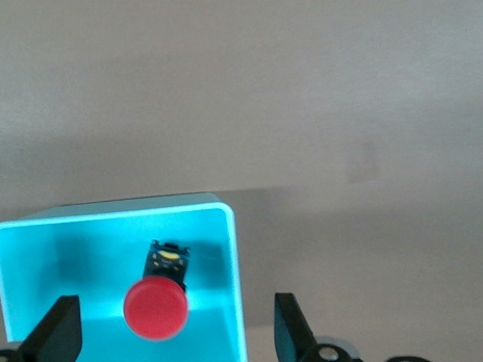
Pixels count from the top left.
the red mushroom-capped push-button at [154, 308] left-right relation to gripper	left
the red mushroom-capped push-button at [154, 308] depth along approach from the gripper tips (cm)	6.6
